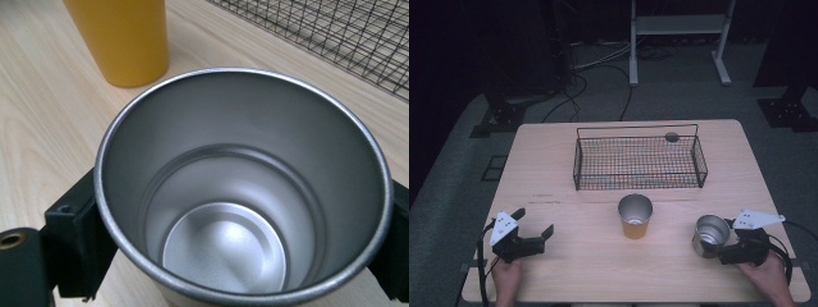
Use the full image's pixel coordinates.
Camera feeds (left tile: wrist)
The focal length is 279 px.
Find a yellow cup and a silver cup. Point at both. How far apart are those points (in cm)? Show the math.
Yellow cup: pixel (118, 39), depth ≈ 19.2 cm
Silver cup: pixel (243, 192), depth ≈ 12.6 cm
Offset in the image plane ≈ 12.4 cm
Depth offset = 19.2 − 12.6 = 6.6 cm
Distance = √(offset in the image plane² + depth offset²) = √(12.4² + 6.6²) = 14.0 cm
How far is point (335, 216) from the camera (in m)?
0.09
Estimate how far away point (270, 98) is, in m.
0.10
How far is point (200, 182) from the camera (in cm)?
12.4
